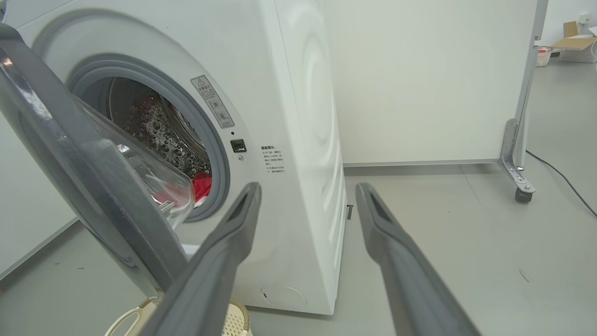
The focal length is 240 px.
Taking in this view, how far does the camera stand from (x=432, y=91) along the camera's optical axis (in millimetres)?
757

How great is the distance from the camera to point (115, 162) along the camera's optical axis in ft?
0.652

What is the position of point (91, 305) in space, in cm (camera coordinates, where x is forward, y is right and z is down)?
(68.7, -64.5, 42.6)

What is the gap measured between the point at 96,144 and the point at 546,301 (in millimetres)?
810

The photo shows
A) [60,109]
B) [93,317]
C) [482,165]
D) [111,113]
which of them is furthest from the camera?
[482,165]

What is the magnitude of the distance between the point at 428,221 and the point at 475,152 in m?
0.315

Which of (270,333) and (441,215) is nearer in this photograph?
(270,333)

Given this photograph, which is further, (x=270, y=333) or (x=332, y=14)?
(x=332, y=14)

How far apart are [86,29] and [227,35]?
20.9cm

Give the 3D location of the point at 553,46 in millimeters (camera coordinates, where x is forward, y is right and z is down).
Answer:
(1958, 2157, -1030)

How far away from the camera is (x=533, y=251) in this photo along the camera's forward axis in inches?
22.61

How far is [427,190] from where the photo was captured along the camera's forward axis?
34.33 inches

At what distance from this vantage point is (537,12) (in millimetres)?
596

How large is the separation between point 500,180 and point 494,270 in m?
0.432

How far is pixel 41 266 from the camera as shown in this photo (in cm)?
89.6

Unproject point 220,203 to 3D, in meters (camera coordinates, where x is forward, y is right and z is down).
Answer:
(0.437, -0.144, 0.065)

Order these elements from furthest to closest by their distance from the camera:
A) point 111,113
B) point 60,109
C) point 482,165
point 482,165
point 111,113
point 60,109

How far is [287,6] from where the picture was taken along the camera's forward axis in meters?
0.316

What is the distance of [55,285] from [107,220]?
100.6 centimetres

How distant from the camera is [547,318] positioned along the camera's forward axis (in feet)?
1.428

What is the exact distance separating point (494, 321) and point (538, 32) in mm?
734

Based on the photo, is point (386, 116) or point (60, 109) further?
point (386, 116)

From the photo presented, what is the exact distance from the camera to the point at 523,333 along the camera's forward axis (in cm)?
42.5
